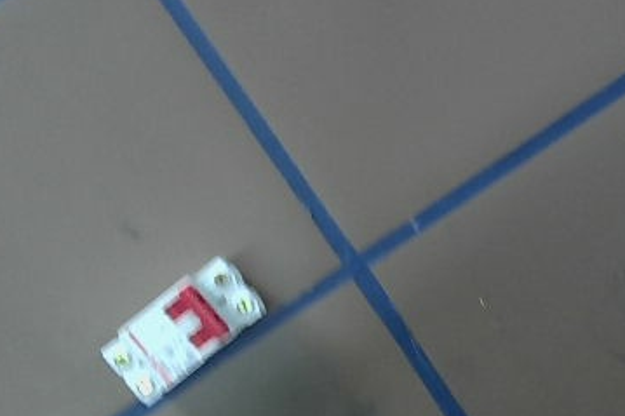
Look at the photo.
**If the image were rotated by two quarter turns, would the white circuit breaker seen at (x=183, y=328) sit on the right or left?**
right

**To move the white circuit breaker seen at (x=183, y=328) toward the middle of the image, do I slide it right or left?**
right

